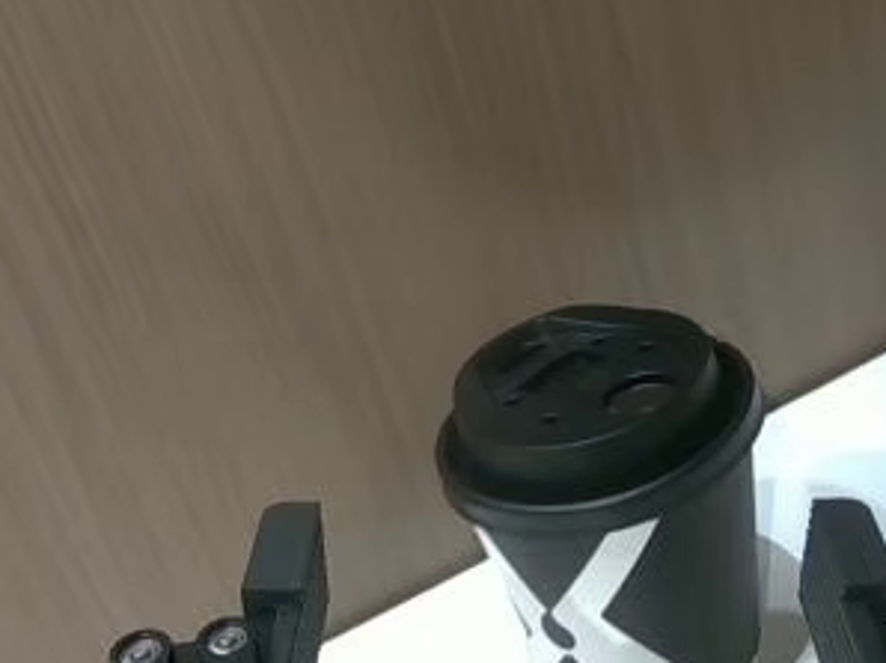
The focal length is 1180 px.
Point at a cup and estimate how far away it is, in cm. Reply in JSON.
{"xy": [602, 426], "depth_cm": 29.2}
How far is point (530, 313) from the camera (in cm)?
41.8
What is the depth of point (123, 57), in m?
0.335
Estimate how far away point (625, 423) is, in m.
0.291
